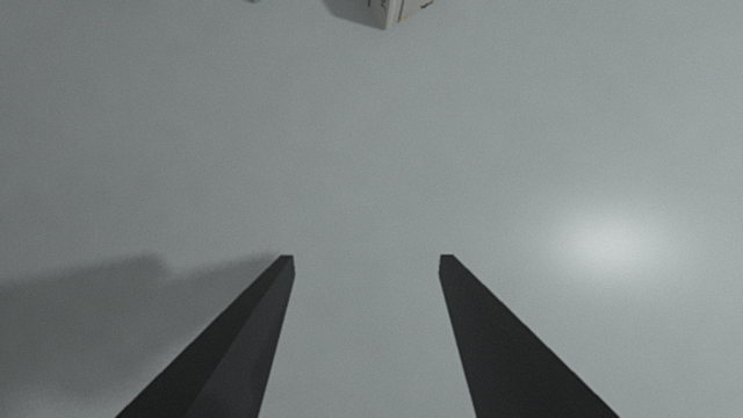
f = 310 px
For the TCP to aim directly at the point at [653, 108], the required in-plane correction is 17.7 cm right and 4.7 cm up.
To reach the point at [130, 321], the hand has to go left.
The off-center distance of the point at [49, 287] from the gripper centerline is 15.9 cm left.
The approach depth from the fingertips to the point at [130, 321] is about 2.6 cm.
